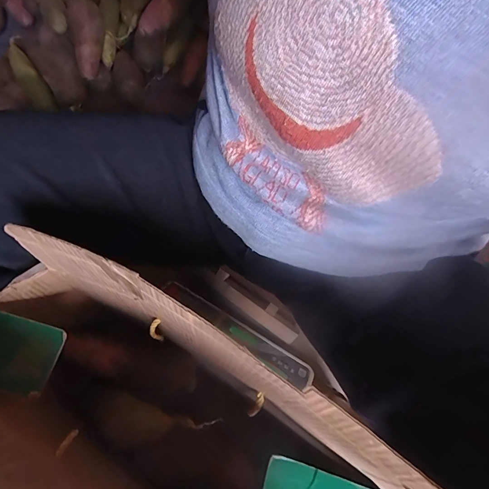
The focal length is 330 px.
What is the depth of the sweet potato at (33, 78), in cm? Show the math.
Edges: (10, 42), (56, 111)
True size ≈ 20.5 cm
Size in pixels = √((56 − 10)² + (111 − 42)²) = 83 px
Distance from the camera = focal length × true size ÷ size in pixels = 330 × 20.5 ÷ 83 = 81.5 cm
